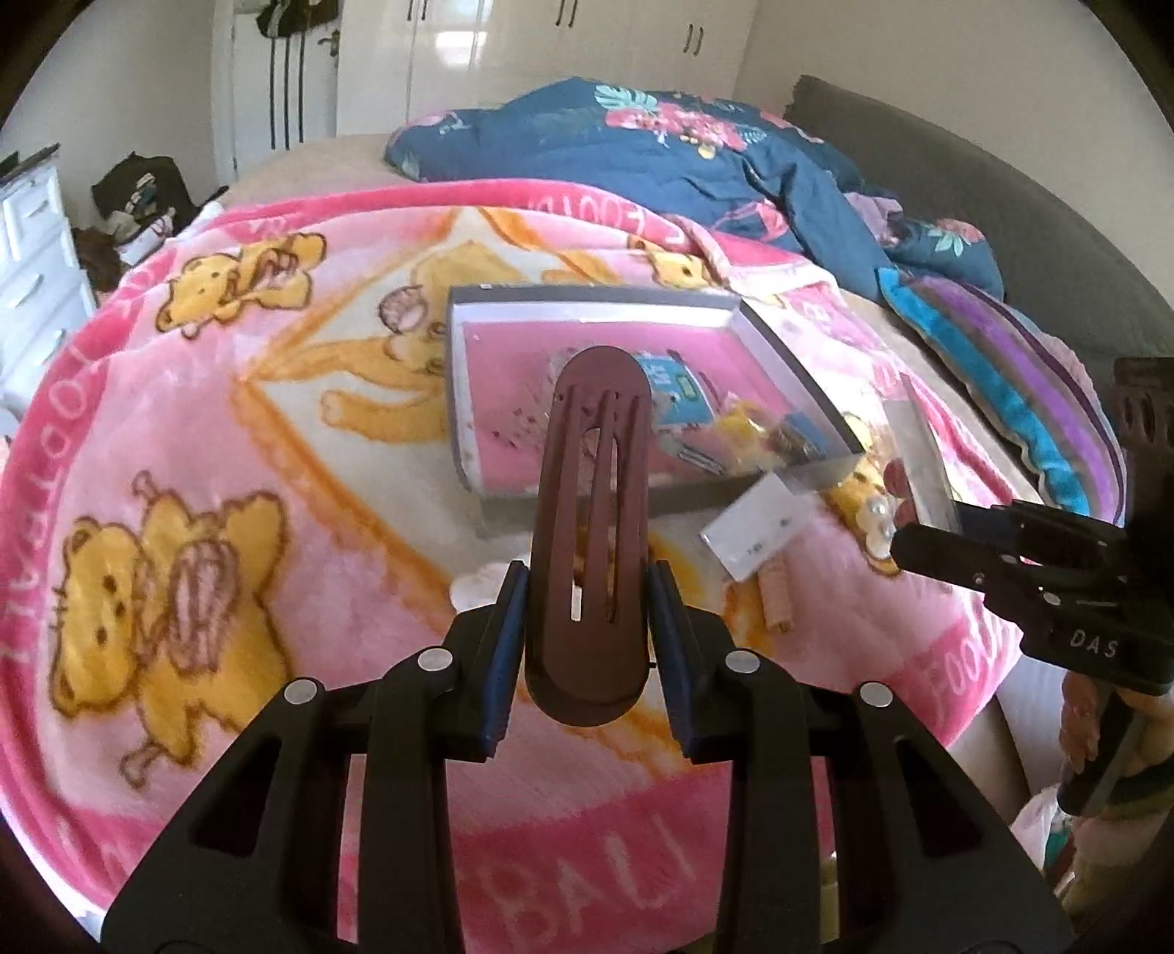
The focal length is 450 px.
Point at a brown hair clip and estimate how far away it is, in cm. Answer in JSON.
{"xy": [588, 664], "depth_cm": 10.1}
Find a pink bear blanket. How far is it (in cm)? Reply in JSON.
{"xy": [234, 501], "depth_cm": 22.3}
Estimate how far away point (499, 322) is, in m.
0.389
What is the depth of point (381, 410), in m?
0.296
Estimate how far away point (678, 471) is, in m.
0.282
